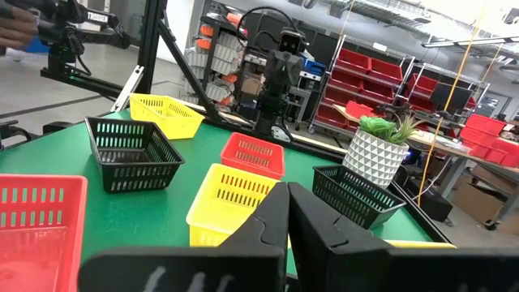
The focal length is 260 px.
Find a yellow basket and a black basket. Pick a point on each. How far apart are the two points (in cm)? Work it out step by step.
Yellow basket: pixel (148, 110), depth ≈ 52.6 cm
Black basket: pixel (130, 151), depth ≈ 45.5 cm
Difference across the image ≈ 8.0 cm
Depth difference = 52.6 - 45.5 = 7.1 cm
Distance = √(difference across the image² + depth difference²) = √(8.0² + 7.1²) = 10.7 cm
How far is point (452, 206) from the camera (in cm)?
249.2
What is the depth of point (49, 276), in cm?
22.0
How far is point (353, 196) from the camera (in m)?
0.447
